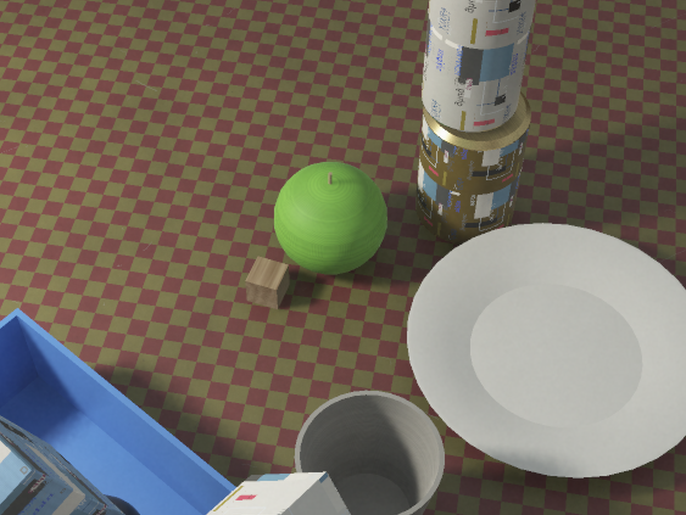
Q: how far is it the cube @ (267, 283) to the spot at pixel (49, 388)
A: 0.165 m.
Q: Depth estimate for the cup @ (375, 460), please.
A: 0.755 m.
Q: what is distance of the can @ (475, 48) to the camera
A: 0.740 m.
